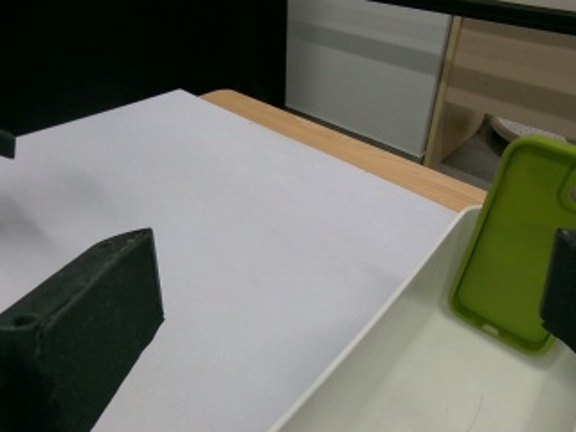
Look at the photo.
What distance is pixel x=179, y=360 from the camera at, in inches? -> About 11.2 inches
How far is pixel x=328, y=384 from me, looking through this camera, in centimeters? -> About 17.5 centimeters
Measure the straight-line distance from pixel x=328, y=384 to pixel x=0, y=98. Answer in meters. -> About 1.179 meters
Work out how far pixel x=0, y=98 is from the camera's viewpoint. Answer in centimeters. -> About 102.1 centimeters
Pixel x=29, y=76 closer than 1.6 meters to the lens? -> Yes
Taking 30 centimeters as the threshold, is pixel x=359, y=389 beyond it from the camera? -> No
